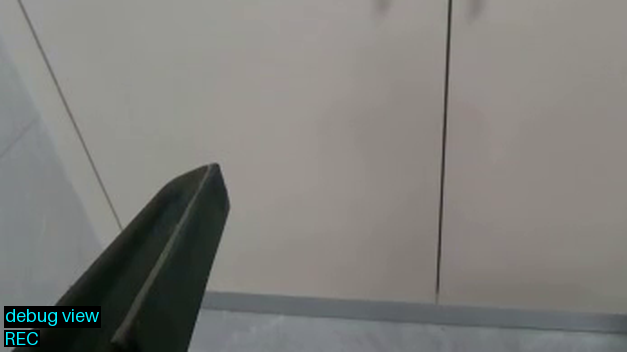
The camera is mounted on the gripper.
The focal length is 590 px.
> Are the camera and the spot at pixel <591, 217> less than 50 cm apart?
nope
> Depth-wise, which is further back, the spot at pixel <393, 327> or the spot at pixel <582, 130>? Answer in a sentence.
Of the spot at pixel <393, 327> and the spot at pixel <582, 130>, the one sitting further away is the spot at pixel <393, 327>.
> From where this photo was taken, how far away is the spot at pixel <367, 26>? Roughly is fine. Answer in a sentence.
The picture puts the spot at pixel <367, 26> at a depth of 55 cm.
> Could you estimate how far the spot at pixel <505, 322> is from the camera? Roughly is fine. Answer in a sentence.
The spot at pixel <505, 322> sits 89 cm from the camera.
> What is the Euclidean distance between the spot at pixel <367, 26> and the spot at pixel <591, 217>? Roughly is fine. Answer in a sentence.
Going straight from the spot at pixel <367, 26> to the spot at pixel <591, 217> covers 35 cm.
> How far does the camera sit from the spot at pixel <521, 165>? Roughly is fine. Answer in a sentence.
The spot at pixel <521, 165> lies at roughly 62 cm from the camera.
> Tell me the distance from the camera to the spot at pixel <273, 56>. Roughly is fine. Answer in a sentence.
In camera coordinates, the spot at pixel <273, 56> has a depth of 60 cm.
